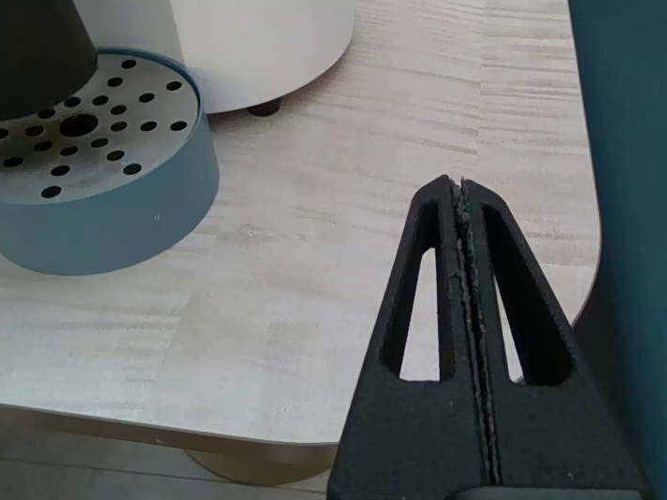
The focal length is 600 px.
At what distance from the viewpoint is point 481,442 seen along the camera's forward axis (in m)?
0.071

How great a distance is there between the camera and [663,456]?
487 mm

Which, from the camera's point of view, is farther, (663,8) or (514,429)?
(663,8)

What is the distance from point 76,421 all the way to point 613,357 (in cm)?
50.0

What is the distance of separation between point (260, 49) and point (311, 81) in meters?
0.067

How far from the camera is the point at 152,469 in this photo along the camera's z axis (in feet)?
3.254

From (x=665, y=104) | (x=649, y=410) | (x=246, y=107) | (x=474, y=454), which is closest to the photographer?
(x=474, y=454)

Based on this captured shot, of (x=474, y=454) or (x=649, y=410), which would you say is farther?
(x=649, y=410)

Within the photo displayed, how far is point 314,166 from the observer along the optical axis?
34.1 cm

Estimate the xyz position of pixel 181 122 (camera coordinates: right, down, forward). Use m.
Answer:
(-0.073, -0.062, 0.300)

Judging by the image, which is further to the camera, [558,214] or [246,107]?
[246,107]

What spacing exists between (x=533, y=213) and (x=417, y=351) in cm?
10.3

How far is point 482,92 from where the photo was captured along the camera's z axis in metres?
0.380

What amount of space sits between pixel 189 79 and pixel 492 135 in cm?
17.4

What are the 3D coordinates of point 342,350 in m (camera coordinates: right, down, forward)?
(0.005, 0.043, 0.261)

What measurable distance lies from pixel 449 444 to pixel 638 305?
1.975 feet

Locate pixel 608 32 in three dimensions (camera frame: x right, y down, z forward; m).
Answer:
(0.459, -0.365, 0.945)

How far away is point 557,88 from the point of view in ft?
1.245

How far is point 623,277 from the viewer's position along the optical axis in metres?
0.617

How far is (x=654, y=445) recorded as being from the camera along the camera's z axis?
49.5 cm

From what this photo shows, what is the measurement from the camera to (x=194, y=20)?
1.025 ft

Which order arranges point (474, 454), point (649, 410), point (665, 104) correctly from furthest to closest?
point (665, 104)
point (649, 410)
point (474, 454)

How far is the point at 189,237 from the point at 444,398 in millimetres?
251
